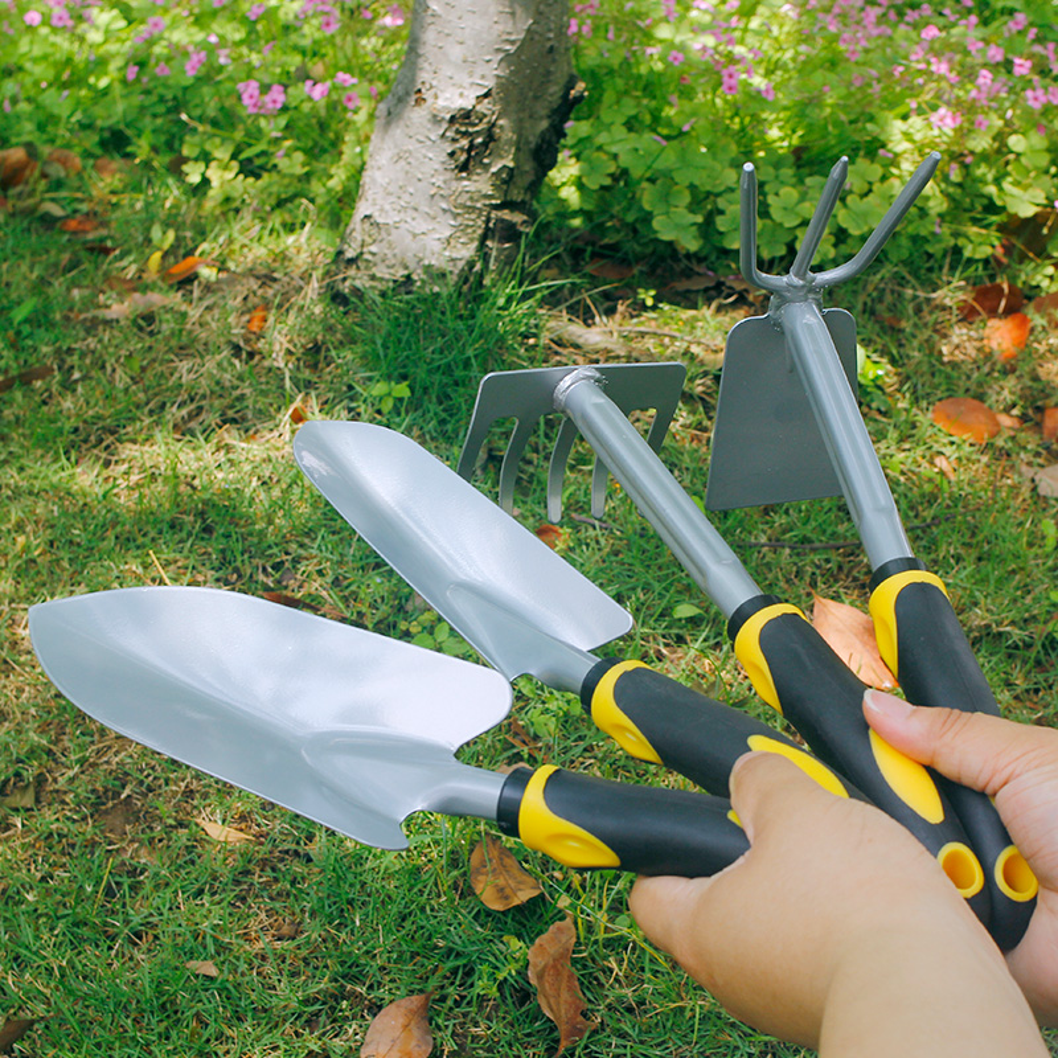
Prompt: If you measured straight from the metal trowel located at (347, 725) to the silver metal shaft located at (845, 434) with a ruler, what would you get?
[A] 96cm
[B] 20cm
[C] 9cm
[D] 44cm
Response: [B] 20cm

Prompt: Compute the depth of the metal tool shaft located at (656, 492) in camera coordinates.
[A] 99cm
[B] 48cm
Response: [B] 48cm

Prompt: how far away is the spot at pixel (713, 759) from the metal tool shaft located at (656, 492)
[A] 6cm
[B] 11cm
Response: [B] 11cm

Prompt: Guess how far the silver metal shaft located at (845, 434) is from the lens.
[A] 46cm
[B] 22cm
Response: [A] 46cm

